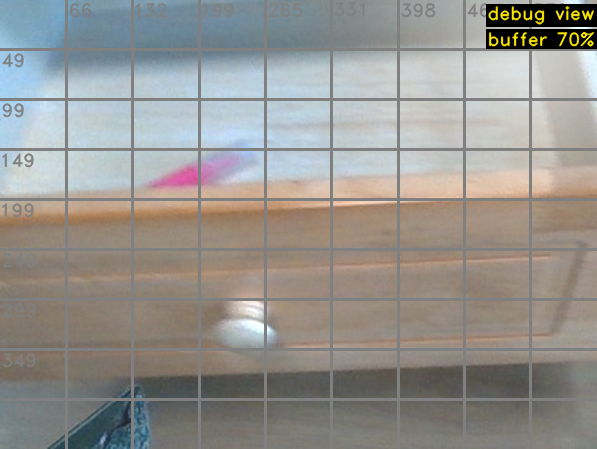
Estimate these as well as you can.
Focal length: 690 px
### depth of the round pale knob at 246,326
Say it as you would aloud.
Thirty centimetres

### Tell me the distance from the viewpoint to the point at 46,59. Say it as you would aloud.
Forty-nine centimetres

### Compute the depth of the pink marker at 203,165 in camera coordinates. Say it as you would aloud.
Forty-two centimetres

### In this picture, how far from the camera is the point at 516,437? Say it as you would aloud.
Fifty-nine centimetres

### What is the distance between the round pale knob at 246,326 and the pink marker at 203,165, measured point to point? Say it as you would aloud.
Fifteen centimetres

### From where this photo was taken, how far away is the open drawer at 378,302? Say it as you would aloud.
Thirty centimetres

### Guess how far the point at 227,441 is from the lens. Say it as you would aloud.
Sixty-three centimetres

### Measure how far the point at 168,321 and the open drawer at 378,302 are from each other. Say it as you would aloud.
Ten centimetres

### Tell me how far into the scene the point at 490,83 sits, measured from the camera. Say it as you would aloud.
Forty-three centimetres

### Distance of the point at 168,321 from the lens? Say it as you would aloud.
Thirty-two centimetres

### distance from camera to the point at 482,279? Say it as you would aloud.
Twenty-nine centimetres

